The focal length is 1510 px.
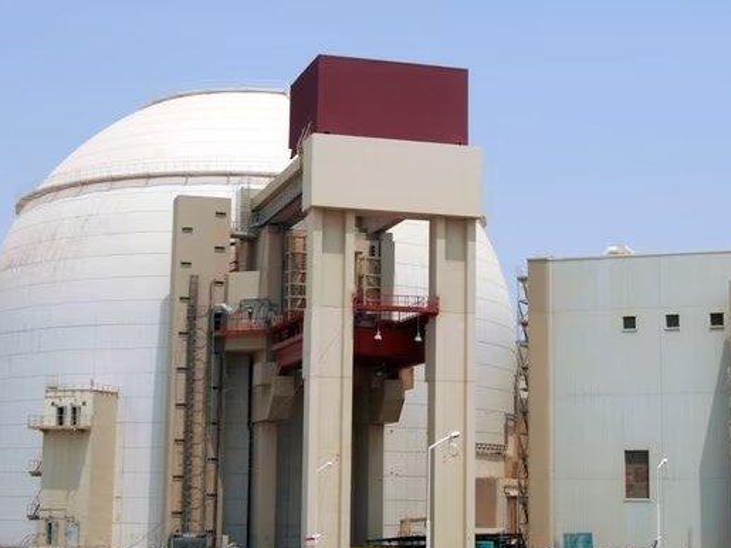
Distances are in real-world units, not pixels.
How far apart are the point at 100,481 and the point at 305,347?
60.7 feet

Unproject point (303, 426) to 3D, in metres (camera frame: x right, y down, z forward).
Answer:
(-2.93, 7.21, 71.88)

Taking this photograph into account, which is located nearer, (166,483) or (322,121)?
(322,121)

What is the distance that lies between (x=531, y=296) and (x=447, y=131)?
15.1 m

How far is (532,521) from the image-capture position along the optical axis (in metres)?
75.6

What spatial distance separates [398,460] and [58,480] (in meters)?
17.1

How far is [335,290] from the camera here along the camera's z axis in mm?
63824

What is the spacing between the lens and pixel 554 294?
7756cm

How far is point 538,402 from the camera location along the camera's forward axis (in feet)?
252

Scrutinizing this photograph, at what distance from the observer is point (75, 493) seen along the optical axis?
3015 inches

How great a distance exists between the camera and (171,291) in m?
77.2

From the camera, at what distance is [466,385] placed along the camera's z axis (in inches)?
2531

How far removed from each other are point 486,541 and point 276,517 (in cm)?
1040

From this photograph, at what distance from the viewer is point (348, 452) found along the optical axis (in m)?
63.3

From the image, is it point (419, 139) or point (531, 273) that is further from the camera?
point (531, 273)

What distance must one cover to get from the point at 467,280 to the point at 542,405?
45.4 feet

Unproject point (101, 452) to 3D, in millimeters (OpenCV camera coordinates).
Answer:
(-13266, 8960, 77093)

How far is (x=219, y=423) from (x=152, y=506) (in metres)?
5.39

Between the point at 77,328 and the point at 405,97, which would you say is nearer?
the point at 405,97

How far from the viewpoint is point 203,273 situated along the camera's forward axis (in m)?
76.8

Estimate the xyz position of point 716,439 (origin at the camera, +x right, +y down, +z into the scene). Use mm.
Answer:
(17140, 8094, 73275)
